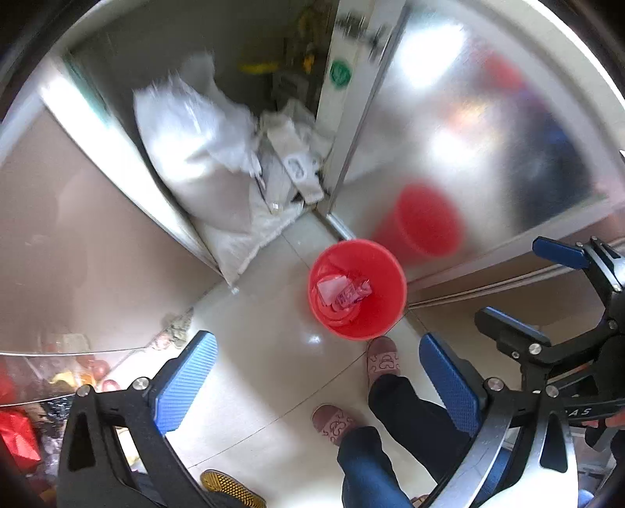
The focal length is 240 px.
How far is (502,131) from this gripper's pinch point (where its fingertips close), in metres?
0.27

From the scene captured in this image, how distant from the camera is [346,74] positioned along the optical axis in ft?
0.94

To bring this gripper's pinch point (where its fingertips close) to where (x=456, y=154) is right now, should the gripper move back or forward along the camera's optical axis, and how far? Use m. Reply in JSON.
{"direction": "forward", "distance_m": 0.122}

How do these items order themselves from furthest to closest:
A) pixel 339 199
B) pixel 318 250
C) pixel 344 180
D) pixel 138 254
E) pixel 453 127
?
pixel 318 250 → pixel 339 199 → pixel 344 180 → pixel 138 254 → pixel 453 127

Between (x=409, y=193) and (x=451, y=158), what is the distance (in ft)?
0.41

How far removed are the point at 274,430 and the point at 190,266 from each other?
21.54 inches

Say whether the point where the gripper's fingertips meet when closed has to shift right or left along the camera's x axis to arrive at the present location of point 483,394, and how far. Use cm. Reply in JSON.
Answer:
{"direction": "right", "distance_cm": 5.8}

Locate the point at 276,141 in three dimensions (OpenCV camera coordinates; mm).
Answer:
(-82, -249, 442)

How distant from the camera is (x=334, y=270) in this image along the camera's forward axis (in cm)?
67.1

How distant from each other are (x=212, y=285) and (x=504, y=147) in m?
0.70

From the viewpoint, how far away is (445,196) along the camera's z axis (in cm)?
31.9

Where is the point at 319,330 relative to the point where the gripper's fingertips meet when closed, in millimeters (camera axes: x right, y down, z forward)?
(9, 169, 574)

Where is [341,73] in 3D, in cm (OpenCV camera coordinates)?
(4.0, -30.2, 29.4)

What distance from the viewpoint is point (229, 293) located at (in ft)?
2.29

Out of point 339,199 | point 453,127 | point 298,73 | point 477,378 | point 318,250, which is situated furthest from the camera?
point 318,250

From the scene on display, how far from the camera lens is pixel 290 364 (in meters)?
0.67

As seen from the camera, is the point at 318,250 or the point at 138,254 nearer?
the point at 138,254

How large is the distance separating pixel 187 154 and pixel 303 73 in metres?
0.28

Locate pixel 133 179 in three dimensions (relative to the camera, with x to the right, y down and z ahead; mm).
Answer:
(-211, -96, 204)

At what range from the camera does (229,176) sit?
0.39m

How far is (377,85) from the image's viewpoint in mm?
266

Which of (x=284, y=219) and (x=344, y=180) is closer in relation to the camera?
(x=344, y=180)

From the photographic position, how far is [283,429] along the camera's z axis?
0.60 metres

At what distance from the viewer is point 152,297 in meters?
0.41

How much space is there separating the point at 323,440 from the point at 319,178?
0.77 metres

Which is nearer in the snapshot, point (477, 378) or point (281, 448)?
point (477, 378)

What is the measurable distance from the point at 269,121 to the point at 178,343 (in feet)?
2.17
